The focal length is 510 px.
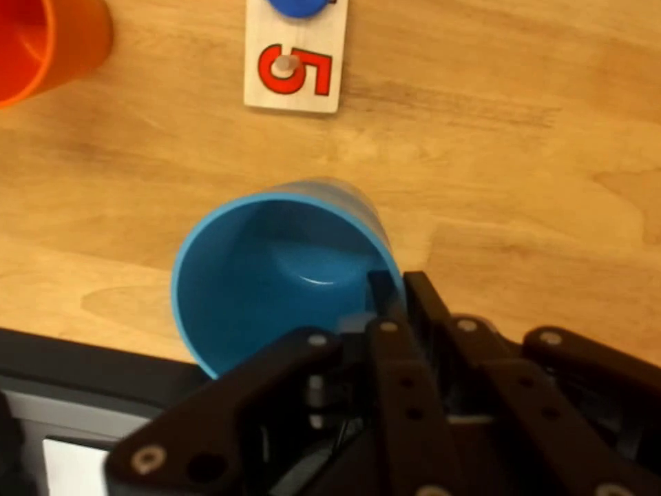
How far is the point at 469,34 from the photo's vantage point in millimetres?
288

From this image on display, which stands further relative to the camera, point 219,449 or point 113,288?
point 113,288

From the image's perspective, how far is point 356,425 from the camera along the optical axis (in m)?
0.119

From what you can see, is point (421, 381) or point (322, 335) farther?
point (322, 335)

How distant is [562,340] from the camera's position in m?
0.123

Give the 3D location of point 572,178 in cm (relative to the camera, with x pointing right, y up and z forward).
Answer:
(14.8, 4.3, 31.5)

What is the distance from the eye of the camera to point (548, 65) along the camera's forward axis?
0.293m

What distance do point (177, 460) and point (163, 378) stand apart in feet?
2.324

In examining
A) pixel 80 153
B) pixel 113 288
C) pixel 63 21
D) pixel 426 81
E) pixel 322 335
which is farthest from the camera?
pixel 113 288

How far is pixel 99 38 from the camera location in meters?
0.277

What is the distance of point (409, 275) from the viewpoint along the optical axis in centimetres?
16.7

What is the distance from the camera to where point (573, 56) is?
291 mm

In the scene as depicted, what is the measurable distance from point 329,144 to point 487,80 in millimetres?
98

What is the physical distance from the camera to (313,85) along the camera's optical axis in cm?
29.1

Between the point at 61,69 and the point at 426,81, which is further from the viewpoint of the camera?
the point at 426,81

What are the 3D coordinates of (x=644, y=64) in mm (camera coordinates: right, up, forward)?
(176, 103, 291)

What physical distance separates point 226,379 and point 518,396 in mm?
57

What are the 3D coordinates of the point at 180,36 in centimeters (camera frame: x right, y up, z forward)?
(-8.8, 12.3, 29.3)

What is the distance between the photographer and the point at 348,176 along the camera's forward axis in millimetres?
320

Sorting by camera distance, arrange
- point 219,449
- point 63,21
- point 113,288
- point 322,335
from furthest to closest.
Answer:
point 113,288 → point 63,21 → point 322,335 → point 219,449

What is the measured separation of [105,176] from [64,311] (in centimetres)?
11.1

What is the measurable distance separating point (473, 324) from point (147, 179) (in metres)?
0.256

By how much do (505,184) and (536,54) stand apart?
76 millimetres
